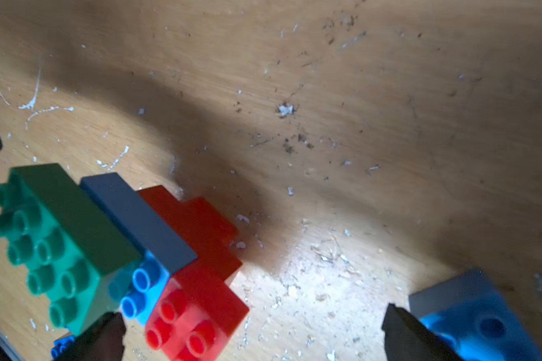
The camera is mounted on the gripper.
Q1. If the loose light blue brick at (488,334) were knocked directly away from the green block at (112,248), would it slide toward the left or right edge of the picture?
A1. right

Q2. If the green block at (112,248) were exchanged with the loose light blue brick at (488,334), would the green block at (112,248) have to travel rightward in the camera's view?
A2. yes

